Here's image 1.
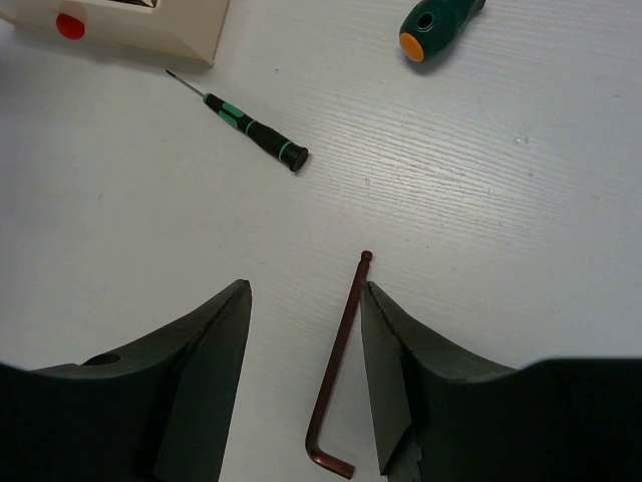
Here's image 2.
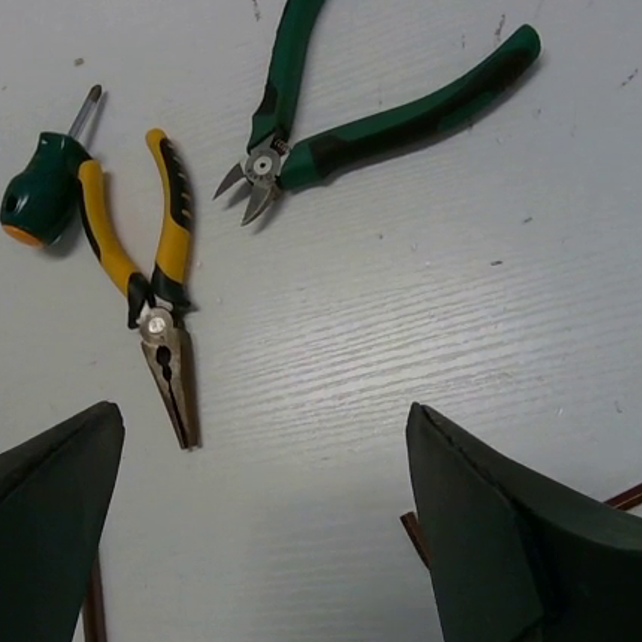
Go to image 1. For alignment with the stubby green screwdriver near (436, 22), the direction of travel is right.
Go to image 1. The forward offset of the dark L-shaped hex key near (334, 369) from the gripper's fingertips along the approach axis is 30 millimeters.
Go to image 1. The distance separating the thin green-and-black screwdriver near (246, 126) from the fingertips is 190 millimeters.
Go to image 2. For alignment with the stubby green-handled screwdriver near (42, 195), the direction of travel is left.
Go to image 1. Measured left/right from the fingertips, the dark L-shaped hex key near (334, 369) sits 16 millimeters to the right.
